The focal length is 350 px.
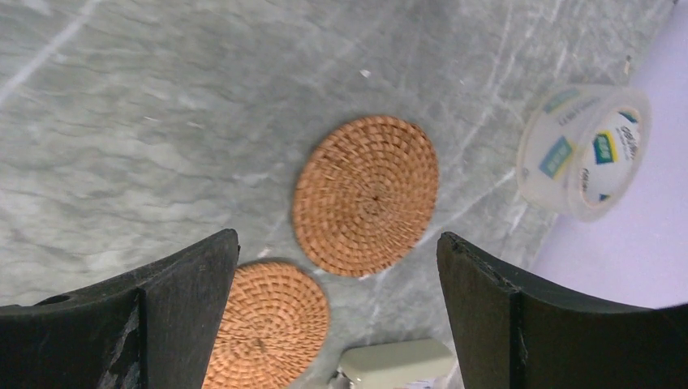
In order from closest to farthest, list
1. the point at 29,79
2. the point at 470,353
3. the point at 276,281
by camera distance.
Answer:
the point at 470,353 → the point at 29,79 → the point at 276,281

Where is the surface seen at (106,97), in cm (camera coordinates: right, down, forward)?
(-10.0, -3.9, 14.4)

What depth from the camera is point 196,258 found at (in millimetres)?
110

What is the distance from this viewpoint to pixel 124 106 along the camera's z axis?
0.484 feet

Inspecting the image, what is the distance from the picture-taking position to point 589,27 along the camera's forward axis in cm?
28.1

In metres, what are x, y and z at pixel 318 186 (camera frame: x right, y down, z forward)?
(-0.018, -0.003, 0.200)

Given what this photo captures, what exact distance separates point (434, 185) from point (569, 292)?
168mm

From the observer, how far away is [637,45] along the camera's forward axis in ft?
1.06

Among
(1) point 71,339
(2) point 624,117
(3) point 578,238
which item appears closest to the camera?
(1) point 71,339

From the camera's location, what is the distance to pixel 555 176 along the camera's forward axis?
269mm

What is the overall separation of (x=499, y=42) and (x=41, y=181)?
10.50 inches

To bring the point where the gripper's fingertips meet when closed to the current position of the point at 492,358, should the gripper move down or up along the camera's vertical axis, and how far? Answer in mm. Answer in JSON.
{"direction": "down", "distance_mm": 24}

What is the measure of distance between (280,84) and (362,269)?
130mm

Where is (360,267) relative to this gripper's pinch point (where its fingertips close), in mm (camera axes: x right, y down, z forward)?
(13, 32, 87)

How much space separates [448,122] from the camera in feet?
0.79

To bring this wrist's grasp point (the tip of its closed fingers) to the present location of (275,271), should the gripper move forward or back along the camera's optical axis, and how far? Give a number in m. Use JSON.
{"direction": "forward", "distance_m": 0.056}

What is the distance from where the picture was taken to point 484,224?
296 millimetres

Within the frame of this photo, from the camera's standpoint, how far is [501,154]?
10.96 inches

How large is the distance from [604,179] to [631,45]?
128mm

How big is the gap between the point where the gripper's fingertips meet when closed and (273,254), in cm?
7.1

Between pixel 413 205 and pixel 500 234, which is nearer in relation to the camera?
pixel 413 205

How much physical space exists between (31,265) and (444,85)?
235 mm

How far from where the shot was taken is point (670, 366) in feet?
0.14

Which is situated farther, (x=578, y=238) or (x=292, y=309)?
(x=578, y=238)

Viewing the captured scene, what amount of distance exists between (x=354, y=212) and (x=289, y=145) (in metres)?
0.06

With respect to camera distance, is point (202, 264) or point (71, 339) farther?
point (202, 264)

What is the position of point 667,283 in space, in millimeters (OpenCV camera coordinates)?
(284, 81, 312)
